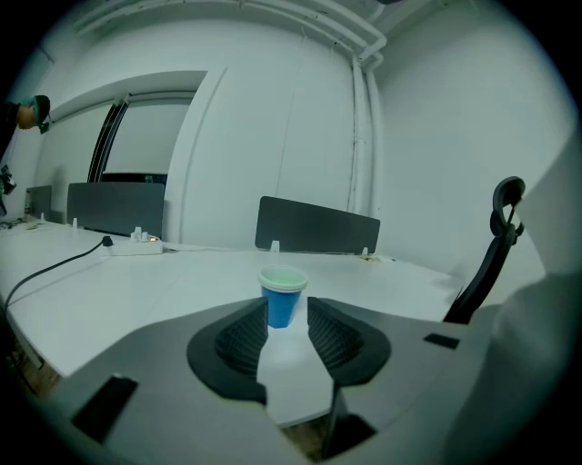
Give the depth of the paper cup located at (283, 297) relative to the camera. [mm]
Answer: 176 mm.
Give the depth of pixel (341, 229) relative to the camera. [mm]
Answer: 742 mm.
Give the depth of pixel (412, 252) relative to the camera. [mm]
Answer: 780 mm.
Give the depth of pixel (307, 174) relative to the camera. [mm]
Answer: 767 mm.
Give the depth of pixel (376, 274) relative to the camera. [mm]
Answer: 489 mm.
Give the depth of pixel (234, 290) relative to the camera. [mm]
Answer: 273 mm.
